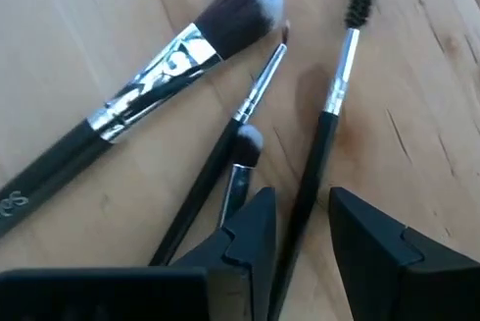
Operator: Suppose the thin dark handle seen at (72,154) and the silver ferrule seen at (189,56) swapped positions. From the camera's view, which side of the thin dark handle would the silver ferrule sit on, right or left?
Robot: left
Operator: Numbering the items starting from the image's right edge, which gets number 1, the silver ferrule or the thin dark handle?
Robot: the silver ferrule
